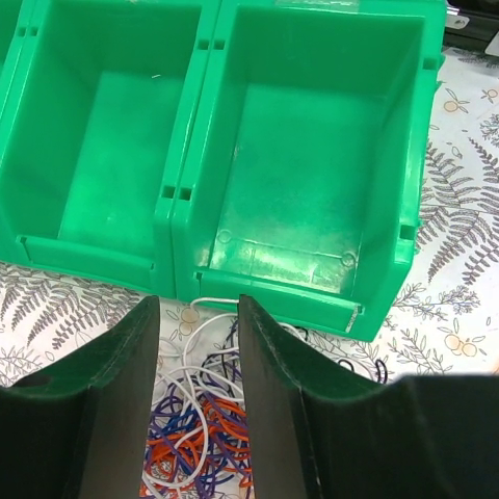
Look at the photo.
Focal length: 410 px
measured fingertip distance to the glossy green plastic tray located at (184, 150): 106 millimeters
